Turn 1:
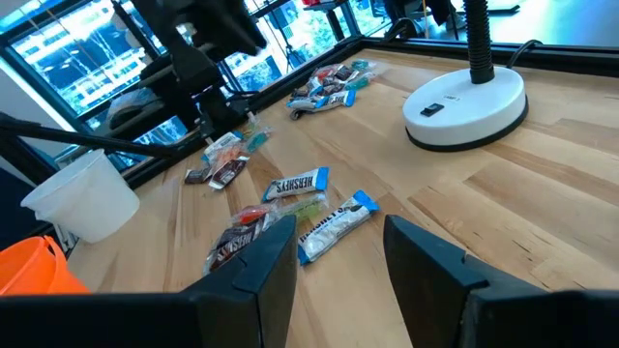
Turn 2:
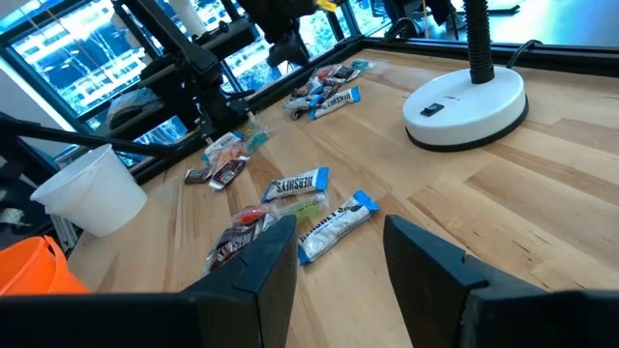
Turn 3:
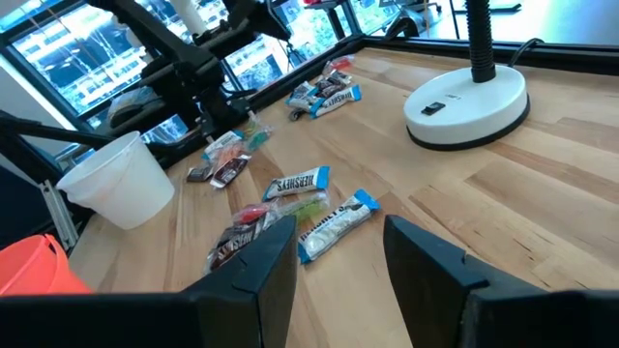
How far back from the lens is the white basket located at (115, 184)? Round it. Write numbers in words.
Forty-nine centimetres
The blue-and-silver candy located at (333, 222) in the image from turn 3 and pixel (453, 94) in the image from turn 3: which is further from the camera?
Pixel (453, 94) in the image from turn 3
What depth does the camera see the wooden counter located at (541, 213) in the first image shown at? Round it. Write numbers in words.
Twenty-three centimetres
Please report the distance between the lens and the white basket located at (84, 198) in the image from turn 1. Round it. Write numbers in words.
Forty-nine centimetres
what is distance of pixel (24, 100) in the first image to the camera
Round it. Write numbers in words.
Two hundred seventy-five centimetres
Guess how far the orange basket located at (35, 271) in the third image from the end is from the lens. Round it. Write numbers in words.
Twenty-eight centimetres
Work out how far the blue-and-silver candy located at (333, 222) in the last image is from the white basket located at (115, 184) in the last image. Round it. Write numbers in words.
Thirty-eight centimetres
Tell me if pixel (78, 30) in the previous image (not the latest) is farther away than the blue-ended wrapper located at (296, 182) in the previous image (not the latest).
Yep
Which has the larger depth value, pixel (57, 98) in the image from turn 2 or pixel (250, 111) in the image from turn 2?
Pixel (57, 98) in the image from turn 2
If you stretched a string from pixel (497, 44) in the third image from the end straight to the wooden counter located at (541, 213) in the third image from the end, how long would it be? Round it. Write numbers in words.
Twenty-nine centimetres
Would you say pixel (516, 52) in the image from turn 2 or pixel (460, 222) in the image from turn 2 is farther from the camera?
Pixel (516, 52) in the image from turn 2
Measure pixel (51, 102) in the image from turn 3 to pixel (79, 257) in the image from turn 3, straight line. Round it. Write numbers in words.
Three hundred thirty-eight centimetres
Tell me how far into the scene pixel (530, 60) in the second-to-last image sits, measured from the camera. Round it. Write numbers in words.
Thirty-seven centimetres
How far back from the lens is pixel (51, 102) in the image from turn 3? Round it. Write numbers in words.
Three hundred one centimetres
